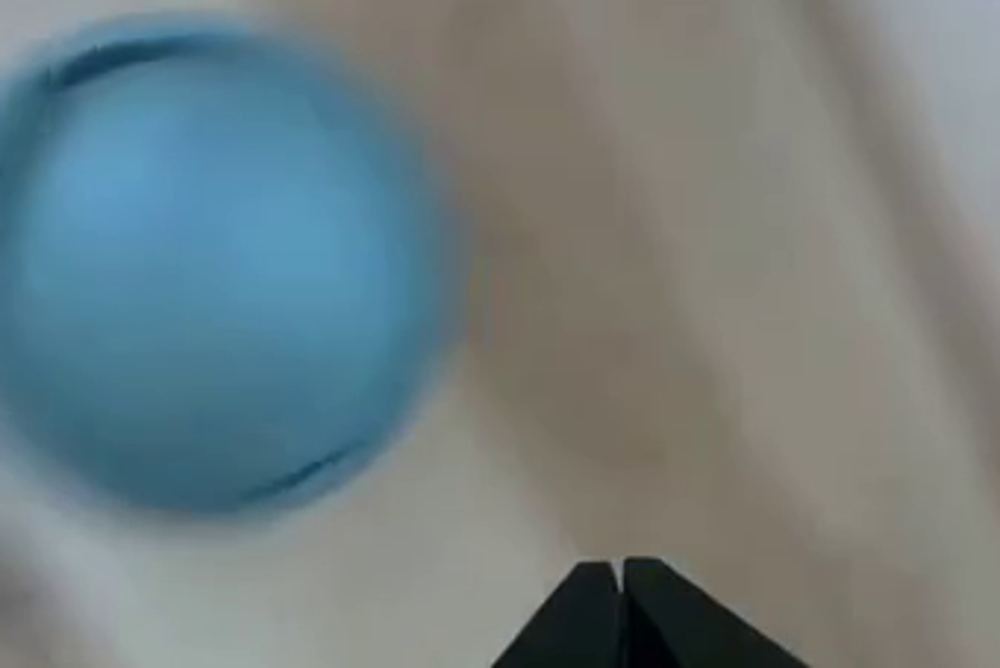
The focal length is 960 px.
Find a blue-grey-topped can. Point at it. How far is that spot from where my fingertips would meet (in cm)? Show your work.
Where the fingertips would meet: at (618, 605), depth ≈ 11.0 cm
Blue-grey-topped can: at (183, 278), depth ≈ 17.3 cm
Forward = object depth - fingertip depth = 17.3 - 11.0 = 6.3 cm
Right of the fingertips ≈ -7.3 cm
Down from the fingertips ≈ -4.8 cm
Distance = sqrt(forward^2 + right^2 + down^2) = sqrt(6.3^2 + (-7.3)^2 + (-4.8)^2) = 10.8 cm
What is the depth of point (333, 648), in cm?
18.8
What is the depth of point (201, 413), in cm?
17.7
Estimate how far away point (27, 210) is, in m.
0.17
